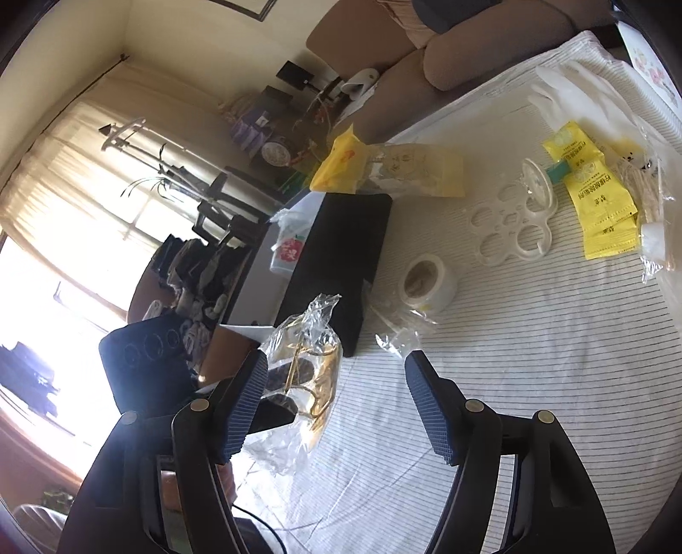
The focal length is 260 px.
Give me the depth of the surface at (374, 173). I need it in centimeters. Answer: 33.8
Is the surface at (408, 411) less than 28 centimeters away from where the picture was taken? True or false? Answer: True
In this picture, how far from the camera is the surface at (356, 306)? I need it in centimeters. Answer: 34.6
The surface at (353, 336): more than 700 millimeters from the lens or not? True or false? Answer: False
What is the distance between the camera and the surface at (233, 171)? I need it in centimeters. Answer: 133.4
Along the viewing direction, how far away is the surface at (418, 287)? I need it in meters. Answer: 0.262
